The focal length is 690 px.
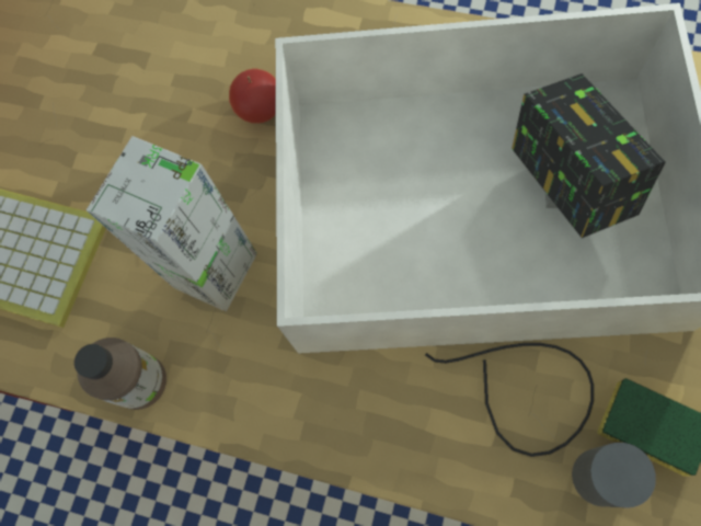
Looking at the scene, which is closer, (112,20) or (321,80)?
(321,80)

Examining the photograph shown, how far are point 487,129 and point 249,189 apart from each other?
27.8cm

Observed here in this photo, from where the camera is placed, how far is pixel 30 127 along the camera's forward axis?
2.735 ft

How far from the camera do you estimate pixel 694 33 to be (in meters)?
1.587

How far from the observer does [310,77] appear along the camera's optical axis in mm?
757

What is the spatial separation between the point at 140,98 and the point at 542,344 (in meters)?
0.546

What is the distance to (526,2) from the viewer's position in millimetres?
1652

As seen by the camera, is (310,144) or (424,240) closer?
(424,240)

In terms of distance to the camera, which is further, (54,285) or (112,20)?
(112,20)

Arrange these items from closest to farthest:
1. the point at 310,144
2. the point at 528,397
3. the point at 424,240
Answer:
the point at 528,397, the point at 424,240, the point at 310,144

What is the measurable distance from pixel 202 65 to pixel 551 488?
617 mm

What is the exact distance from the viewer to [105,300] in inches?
29.67

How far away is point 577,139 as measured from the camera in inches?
24.95

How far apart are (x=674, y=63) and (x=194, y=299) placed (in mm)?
546

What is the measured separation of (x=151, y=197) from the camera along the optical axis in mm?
548

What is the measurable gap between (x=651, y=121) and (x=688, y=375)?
27.4 centimetres

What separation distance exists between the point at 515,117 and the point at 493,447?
0.364m

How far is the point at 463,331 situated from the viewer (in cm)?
65.3

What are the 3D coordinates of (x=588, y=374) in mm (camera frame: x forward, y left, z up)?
(683, -236, -110)

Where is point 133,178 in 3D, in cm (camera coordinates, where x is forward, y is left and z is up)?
(55.5, 17.5, 6.8)

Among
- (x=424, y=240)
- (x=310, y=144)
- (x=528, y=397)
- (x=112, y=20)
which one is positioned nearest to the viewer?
(x=528, y=397)

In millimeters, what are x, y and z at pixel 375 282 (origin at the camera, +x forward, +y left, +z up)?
(732, -26, -20)

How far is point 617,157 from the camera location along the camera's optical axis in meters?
0.620
